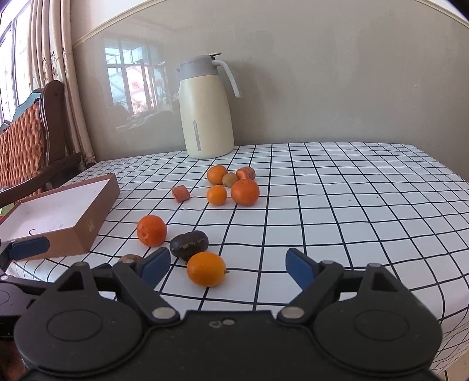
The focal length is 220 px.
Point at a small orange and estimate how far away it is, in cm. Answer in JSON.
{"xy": [205, 268], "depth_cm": 18.5}
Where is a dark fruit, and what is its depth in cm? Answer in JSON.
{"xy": [184, 245], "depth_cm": 21.5}
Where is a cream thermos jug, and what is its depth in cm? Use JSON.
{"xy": [205, 117], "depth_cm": 50.2}
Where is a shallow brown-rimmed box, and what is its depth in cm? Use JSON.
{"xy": [69, 214], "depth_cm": 36.5}
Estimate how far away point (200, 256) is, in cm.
19.3
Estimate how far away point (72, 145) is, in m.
0.713
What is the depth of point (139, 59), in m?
0.577
